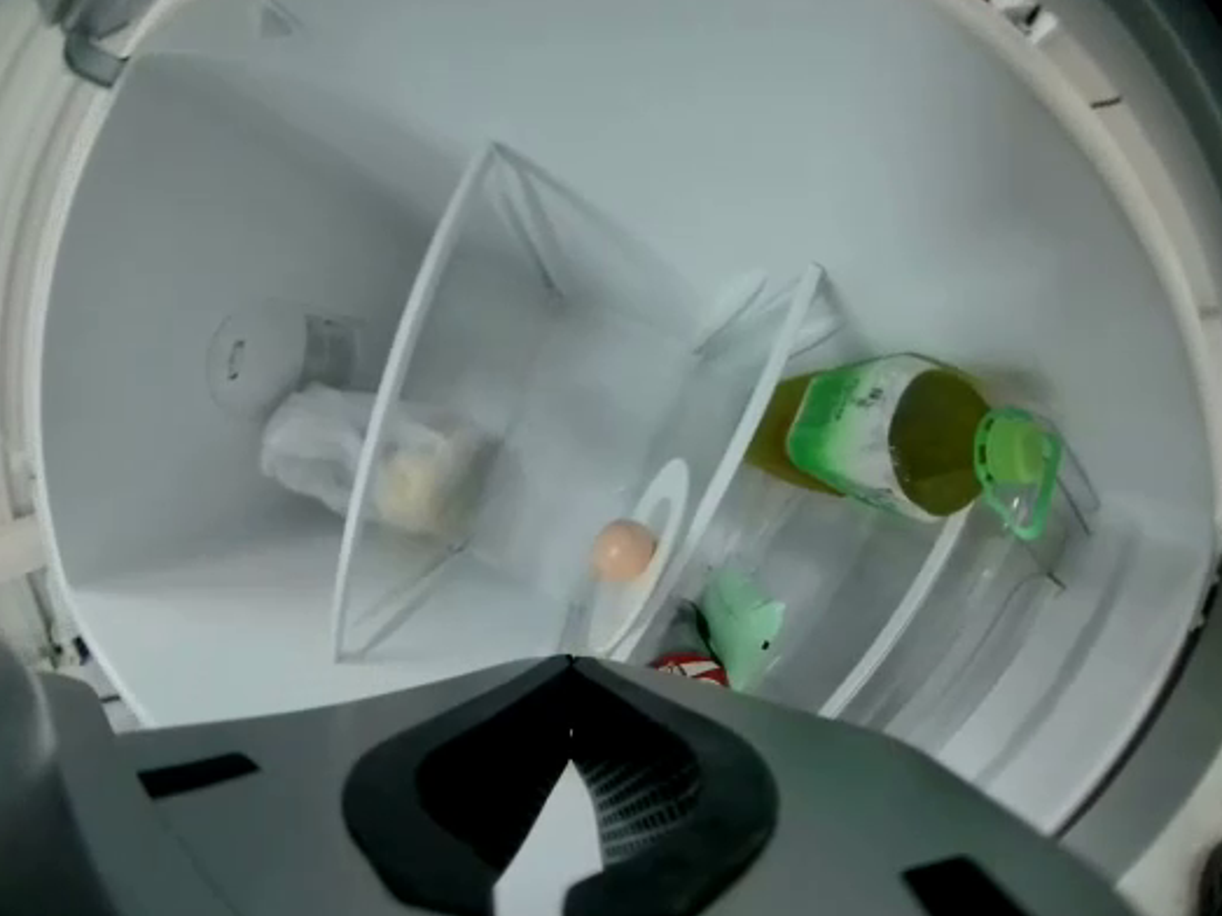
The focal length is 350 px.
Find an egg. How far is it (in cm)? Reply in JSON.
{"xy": [622, 554], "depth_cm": 22.7}
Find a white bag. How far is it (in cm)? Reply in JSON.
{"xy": [431, 459], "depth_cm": 33.2}
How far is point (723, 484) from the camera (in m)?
0.185
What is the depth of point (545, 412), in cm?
47.1
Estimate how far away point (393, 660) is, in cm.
29.2
